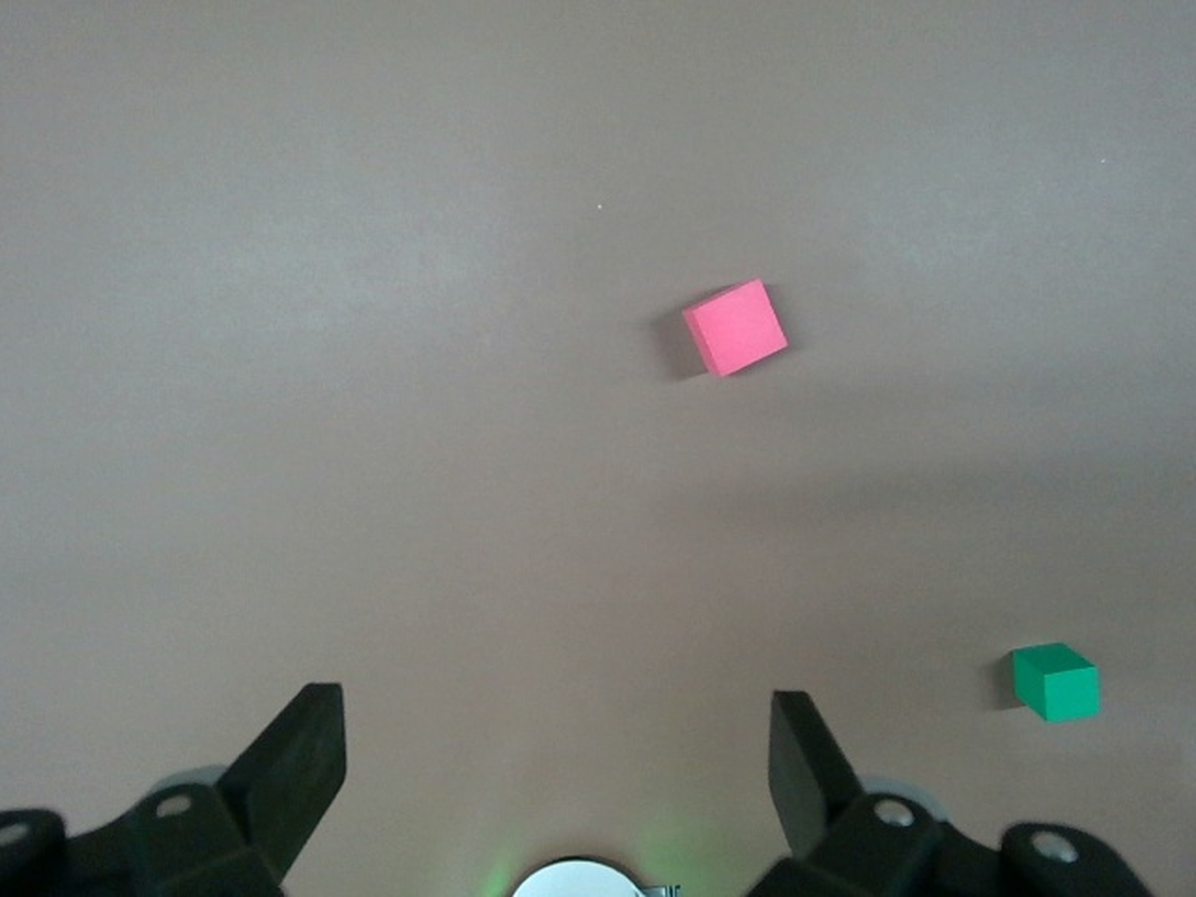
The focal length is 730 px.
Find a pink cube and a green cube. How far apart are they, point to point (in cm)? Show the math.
Pink cube: pixel (737, 331), depth ≈ 57.8 cm
Green cube: pixel (1056, 681), depth ≈ 65.5 cm
Gap in the image plane ≈ 43.2 cm
Depth gap = 65.5 − 57.8 = 7.7 cm
Total distance = √(gap in the image plane² + depth gap²) = √(43.2² + 7.7²) = 43.9 cm
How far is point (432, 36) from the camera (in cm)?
58.8
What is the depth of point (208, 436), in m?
0.65
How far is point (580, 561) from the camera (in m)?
0.67
